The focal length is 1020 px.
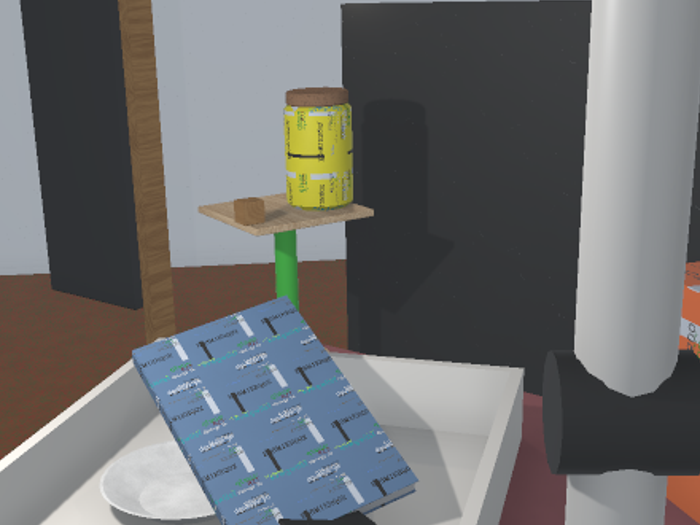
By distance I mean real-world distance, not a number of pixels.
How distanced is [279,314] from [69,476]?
0.816ft

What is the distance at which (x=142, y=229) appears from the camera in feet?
9.126

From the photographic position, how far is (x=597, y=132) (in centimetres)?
63.1

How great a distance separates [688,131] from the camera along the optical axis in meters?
0.620

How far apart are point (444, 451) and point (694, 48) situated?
0.519 meters

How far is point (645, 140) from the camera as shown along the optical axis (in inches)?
24.18

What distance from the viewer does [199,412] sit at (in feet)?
2.924

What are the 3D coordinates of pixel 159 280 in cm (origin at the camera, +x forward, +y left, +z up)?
(284.4, 53.6, -5.1)

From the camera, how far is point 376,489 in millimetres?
853

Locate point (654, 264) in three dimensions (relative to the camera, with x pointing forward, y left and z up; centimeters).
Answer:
(63.6, -18.6, -0.2)

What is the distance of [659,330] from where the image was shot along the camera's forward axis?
0.649 m

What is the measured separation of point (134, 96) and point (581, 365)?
2.186m

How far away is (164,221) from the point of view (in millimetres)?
2827

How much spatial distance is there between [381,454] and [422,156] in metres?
0.560
